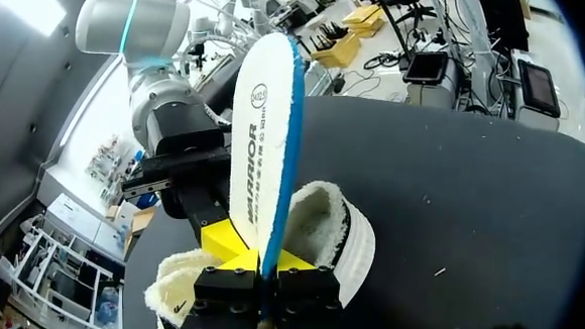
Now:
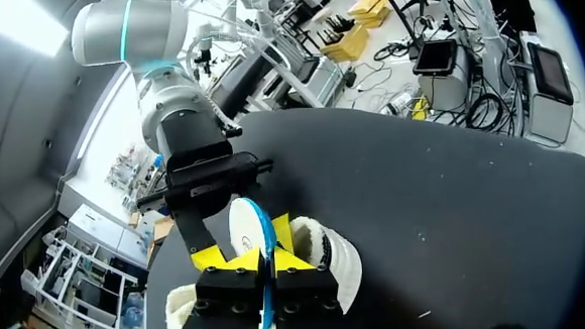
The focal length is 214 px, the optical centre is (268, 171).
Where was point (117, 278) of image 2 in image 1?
[92, 271]
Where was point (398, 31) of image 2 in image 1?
[391, 43]
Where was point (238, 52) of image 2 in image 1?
[229, 52]
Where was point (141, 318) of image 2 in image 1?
[116, 314]
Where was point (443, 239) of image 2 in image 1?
[447, 202]
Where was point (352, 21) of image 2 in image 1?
[346, 29]
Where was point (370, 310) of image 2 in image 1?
[383, 275]
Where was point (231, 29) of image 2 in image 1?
[227, 25]
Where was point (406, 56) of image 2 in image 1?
[396, 66]
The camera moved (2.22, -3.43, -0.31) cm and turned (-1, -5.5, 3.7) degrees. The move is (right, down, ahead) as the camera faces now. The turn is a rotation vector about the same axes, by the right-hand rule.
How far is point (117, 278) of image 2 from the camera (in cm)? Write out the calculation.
Same point in image 1: (92, 271)
Lens distortion: too large to triangulate
Estimated depth: about 247.9 cm
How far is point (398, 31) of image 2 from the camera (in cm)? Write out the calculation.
Same point in image 1: (391, 43)
Lens distortion: too large to triangulate
Estimated depth: about 143.5 cm
